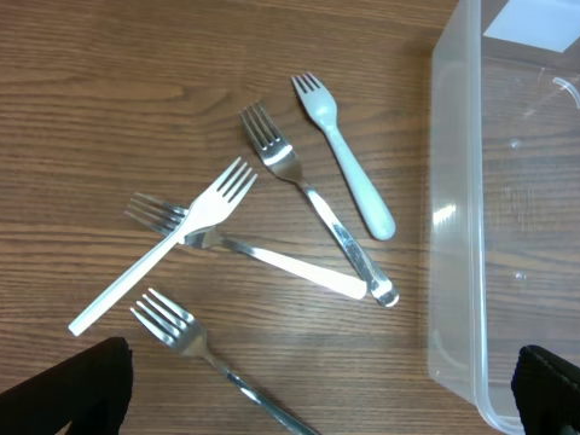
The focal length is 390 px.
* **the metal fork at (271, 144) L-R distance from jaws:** 4 centimeters to the left.
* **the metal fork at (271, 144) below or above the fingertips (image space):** Above.
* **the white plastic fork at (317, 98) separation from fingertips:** 27 centimeters.
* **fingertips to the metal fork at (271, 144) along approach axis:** 24 centimeters.
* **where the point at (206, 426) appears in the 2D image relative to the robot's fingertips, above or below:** Below.
